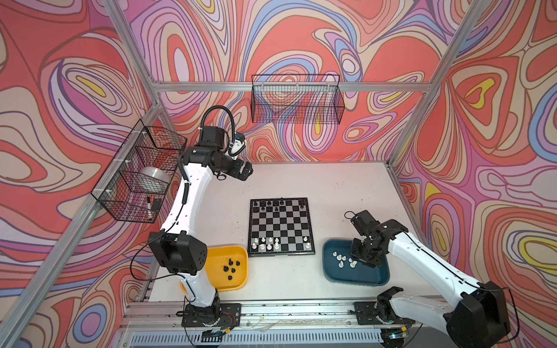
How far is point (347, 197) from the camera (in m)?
1.082
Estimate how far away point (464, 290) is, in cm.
42.3
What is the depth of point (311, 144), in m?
1.200
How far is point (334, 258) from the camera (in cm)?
88.2
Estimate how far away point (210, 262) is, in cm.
86.7
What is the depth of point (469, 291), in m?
0.419
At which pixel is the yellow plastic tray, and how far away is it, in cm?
(227, 266), 85.0 cm
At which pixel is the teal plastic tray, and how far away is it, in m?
(338, 268), 0.857 m
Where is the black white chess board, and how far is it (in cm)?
(278, 226), 95.6 cm
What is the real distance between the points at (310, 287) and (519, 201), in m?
0.694
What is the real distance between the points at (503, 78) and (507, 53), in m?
0.069
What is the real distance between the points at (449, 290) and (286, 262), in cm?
55.6
